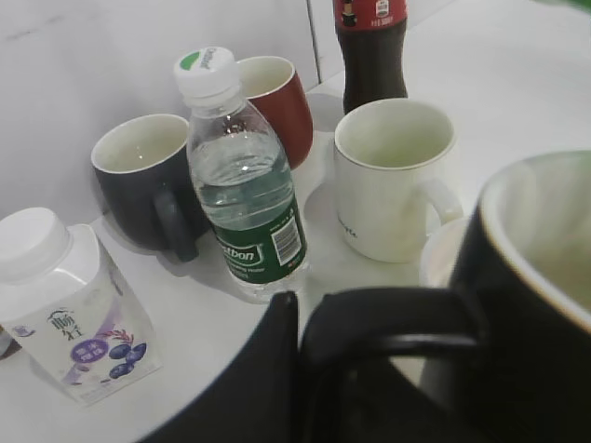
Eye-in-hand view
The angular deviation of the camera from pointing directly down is 46°.
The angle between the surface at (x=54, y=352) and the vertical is 1°.
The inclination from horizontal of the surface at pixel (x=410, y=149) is 79°.
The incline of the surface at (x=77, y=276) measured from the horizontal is 38°.
